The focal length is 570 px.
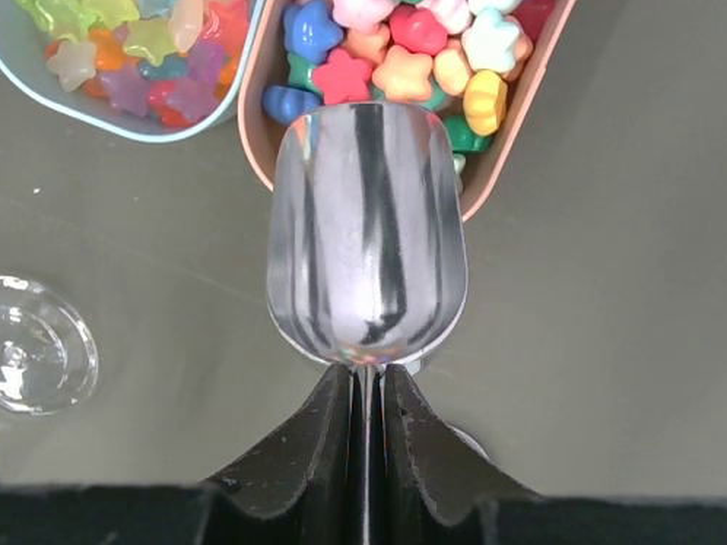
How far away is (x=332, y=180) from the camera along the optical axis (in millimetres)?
130

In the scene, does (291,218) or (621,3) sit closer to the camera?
(291,218)

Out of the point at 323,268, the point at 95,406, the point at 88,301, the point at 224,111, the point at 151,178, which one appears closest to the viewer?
the point at 323,268

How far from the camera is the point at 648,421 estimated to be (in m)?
0.29

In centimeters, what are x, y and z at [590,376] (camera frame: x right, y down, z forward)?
(11.7, 5.4, 28.9)

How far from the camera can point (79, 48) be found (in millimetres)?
236

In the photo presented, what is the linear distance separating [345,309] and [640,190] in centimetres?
19.1

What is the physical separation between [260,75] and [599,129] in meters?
0.15

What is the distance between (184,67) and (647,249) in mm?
220

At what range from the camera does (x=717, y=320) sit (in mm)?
275

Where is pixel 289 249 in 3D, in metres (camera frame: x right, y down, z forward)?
(-0.017, -0.005, 0.133)

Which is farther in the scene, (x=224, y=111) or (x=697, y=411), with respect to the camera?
(x=697, y=411)

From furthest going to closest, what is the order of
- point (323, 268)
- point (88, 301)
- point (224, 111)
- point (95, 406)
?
point (95, 406) → point (88, 301) → point (224, 111) → point (323, 268)

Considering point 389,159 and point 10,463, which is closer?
point 389,159

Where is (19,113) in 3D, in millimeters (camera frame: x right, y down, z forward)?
(-156, -72, 266)

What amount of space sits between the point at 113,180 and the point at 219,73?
8.2 centimetres

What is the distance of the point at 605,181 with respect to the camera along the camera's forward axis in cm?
25.7

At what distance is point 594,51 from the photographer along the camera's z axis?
24.1 centimetres

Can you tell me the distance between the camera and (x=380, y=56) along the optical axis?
225 millimetres

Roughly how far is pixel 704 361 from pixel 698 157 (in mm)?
105

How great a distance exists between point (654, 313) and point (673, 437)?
7.6 centimetres

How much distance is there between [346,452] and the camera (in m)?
0.10

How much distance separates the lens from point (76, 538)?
0.104ft
